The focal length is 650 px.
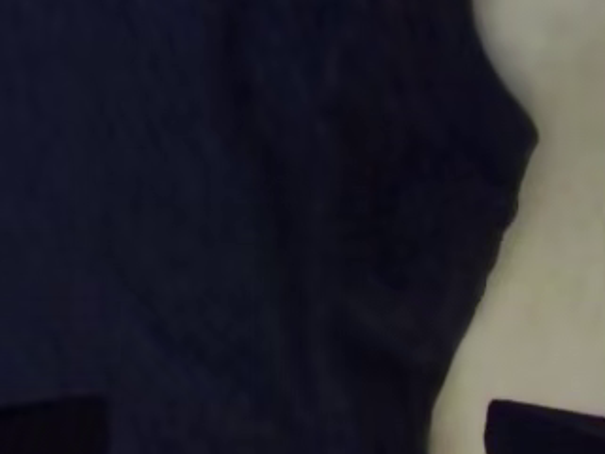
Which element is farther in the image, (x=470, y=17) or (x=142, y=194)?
(x=142, y=194)

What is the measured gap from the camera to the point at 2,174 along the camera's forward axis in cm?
17.9

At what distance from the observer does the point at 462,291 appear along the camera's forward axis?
0.170m

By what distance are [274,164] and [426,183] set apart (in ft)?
0.131

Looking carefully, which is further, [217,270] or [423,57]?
[217,270]

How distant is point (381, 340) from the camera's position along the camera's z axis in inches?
6.77

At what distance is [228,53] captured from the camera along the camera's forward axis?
0.163m

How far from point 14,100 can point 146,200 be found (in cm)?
5.0

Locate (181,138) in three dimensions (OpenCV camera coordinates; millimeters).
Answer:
(-32, -24, 170)

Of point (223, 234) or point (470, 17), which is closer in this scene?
point (470, 17)

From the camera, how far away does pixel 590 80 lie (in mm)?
160

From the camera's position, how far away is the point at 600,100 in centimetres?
16.1

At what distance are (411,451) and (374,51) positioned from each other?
0.115 m

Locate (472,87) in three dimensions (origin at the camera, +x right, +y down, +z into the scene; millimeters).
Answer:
(42, -35, 156)

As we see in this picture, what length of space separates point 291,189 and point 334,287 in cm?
2.8

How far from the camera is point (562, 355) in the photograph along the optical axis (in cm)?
18.1

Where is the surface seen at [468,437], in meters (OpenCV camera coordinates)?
(0.052, 0.066, 0.191)

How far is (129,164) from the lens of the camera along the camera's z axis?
174 millimetres

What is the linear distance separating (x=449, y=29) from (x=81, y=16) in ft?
0.319

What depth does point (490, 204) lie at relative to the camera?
0.161 m

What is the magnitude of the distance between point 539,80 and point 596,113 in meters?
0.019
